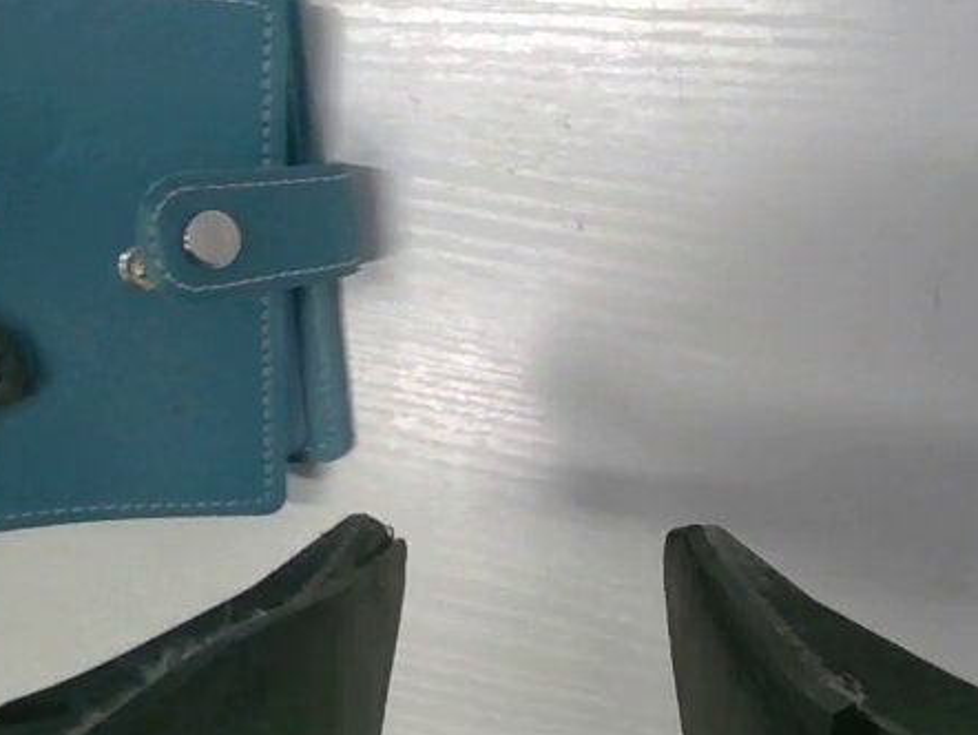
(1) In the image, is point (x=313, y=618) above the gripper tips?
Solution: No.
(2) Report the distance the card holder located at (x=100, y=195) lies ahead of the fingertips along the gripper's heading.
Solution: 6 cm.
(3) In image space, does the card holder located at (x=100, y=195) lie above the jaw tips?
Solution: Yes.
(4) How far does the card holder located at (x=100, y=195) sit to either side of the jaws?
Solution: Left: 8 cm.
